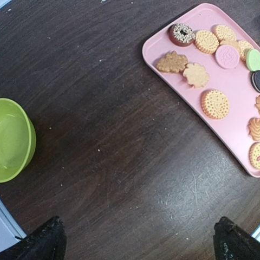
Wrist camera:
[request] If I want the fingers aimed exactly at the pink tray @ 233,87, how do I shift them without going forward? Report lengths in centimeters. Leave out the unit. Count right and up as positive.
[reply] [16.4, 4.7]
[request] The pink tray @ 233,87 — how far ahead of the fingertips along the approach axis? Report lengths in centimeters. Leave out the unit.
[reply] 23.2
